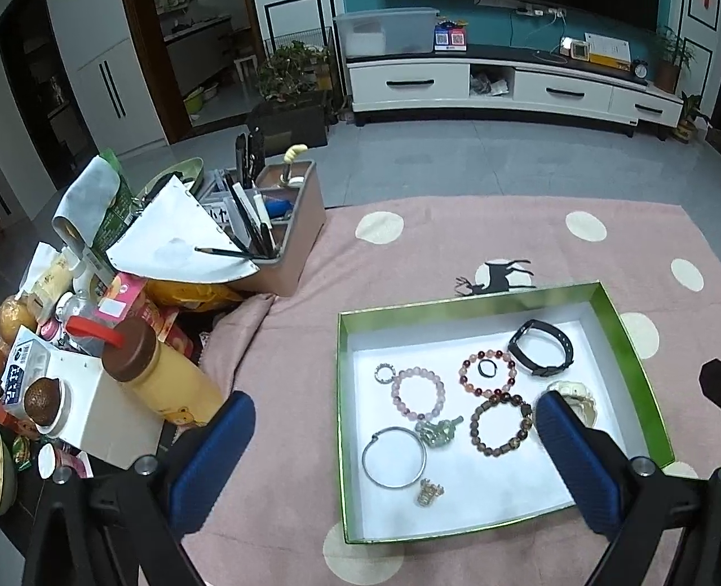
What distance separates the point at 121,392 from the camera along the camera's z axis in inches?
11.27

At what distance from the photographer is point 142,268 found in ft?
1.119

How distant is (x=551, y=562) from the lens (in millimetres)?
202

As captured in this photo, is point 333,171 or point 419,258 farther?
point 333,171

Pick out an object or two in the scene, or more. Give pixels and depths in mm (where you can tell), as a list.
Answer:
- gold ring [429,492]
- black watch [542,354]: 335 mm
- silver bangle [394,455]
- green-rimmed tray [627,348]: 253 mm
- pink desk organizer [282,219]: 444 mm
- yellow flask [160,374]: 274 mm

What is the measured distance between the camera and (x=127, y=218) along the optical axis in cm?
45.1

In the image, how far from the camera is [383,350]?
0.371m

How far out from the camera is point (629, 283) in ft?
1.217

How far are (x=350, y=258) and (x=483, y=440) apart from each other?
287 mm

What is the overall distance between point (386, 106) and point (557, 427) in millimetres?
1820

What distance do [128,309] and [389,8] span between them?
1.946 metres

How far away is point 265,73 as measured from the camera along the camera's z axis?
1536mm

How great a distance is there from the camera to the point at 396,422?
319 millimetres

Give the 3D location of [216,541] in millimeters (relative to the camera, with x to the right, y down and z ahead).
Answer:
(-152, 245, 259)

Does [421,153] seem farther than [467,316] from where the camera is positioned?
Yes

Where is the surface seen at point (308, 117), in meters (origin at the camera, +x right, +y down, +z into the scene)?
(-0.266, -0.842, 1.510)

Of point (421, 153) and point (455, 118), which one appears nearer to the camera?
point (421, 153)

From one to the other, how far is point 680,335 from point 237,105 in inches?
119.63
